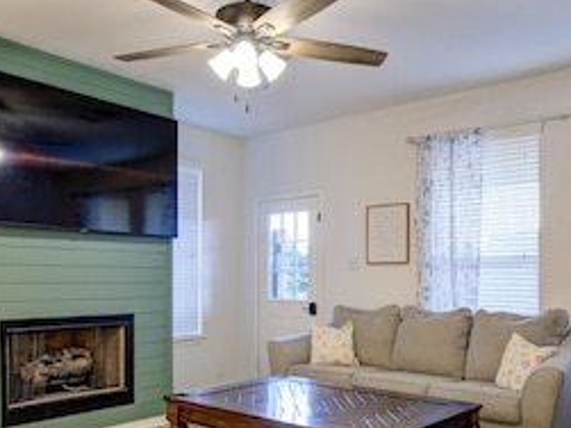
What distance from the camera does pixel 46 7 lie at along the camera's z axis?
3.53 meters

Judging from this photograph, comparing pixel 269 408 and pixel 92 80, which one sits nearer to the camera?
pixel 269 408

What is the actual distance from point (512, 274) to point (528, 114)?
1.18 metres

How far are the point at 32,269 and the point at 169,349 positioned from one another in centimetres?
130

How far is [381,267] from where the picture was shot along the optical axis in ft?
17.2

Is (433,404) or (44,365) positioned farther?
(44,365)

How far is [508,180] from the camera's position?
4569mm

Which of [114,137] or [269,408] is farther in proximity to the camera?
[114,137]

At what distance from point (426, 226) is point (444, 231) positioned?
165 mm

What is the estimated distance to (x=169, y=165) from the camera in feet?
16.1

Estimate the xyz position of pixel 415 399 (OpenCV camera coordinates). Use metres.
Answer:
(0.72, 1.03, 3.19)

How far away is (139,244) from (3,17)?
1817mm

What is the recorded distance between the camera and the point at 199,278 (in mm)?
5881

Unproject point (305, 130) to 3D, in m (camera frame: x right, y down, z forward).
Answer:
(0.21, -0.76, 5.94)

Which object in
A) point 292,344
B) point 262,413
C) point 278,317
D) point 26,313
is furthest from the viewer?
point 278,317

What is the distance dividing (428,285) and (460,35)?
1.96 meters

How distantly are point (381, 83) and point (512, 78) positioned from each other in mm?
972

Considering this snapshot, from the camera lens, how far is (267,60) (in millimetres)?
2999

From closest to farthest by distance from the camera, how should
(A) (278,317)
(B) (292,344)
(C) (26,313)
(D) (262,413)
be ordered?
(D) (262,413)
(C) (26,313)
(B) (292,344)
(A) (278,317)

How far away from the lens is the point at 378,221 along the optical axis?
5282mm

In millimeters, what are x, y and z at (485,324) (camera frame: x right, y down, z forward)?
(1435, 805, 4196)

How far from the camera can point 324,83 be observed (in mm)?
4672

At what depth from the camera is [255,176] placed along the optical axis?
6325mm
